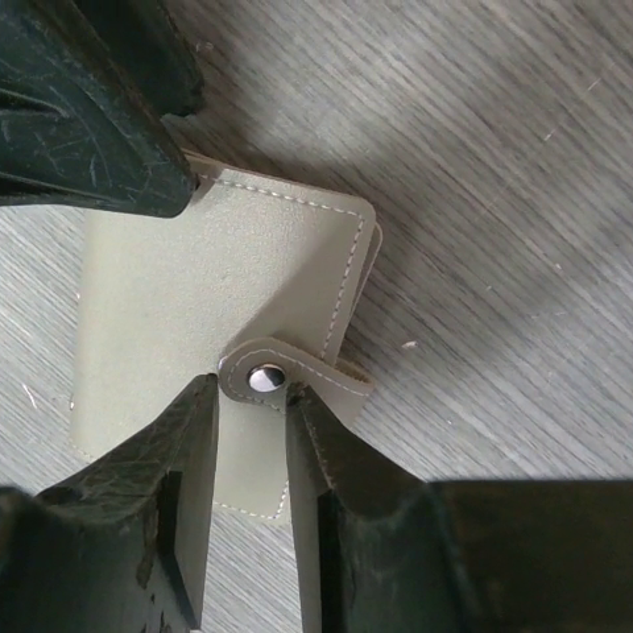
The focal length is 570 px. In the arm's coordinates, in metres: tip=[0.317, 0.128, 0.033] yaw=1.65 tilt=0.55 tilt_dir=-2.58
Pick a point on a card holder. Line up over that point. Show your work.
Card holder: at (223, 286)
Going straight down, the gripper lands at: (249, 392)
Offset right in the picture ≈ -0.008 m
Offset up in the picture ≈ 0.027 m
Picture right, in the arm's axes = (cos(yaw), sin(yaw)) = (cos(1.65), sin(1.65)) = (-0.079, 0.997)
Picture up, in the arm's axes = (-sin(yaw), cos(yaw)) = (-0.997, -0.079)
Move = offset right · picture right + offset up · picture up = -0.008 · (-0.079, 0.997) + 0.027 · (-0.997, -0.079) = (-0.026, -0.010) m
Target = tip + move = (0.317, 0.128) + (-0.026, -0.010) = (0.291, 0.118) m
Distance to move = √((-0.026)² + (-0.010)²) = 0.028 m
Already lined up (within 0.02 m)? 0.028 ≥ 0.02, so no
